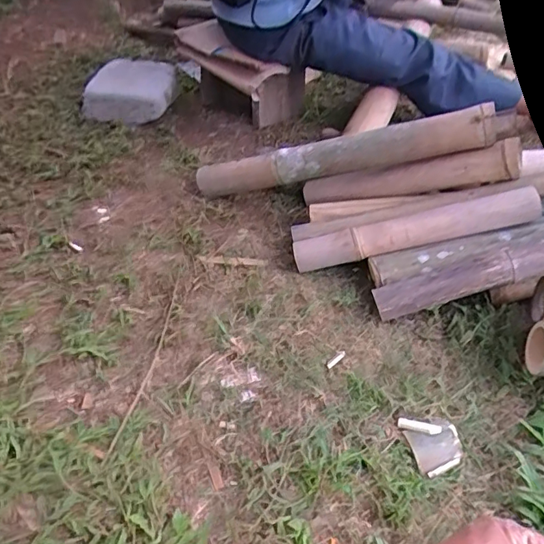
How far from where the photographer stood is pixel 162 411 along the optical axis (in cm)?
68.9

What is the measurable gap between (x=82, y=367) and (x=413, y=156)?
0.639 metres

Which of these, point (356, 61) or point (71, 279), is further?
point (356, 61)

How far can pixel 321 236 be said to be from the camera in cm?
88.8

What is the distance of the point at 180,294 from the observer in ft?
2.763

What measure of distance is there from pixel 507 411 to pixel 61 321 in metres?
0.681

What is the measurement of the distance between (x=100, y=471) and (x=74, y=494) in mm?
37

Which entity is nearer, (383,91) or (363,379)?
(363,379)

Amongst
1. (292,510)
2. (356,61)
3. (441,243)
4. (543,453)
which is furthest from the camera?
(356,61)

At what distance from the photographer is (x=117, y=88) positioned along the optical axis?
1250mm

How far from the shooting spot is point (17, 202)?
39.71 inches

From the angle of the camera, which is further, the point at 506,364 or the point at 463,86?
the point at 463,86

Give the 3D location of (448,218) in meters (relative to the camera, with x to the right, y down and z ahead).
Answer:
(0.292, -0.089, 0.839)

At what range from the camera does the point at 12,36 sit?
1.509 meters

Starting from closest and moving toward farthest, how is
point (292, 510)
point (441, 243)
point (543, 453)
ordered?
point (292, 510)
point (543, 453)
point (441, 243)

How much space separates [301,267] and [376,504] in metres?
0.400

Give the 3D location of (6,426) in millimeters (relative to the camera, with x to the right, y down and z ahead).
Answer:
(-338, 196, 644)

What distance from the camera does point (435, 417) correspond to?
0.696 metres

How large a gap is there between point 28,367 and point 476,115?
0.780m

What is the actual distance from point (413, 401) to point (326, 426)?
13.3 cm

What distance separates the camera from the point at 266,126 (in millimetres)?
1306

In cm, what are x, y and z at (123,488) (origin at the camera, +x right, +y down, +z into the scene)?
(-17.6, 25.7, 60.2)

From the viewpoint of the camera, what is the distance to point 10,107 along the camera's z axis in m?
1.313
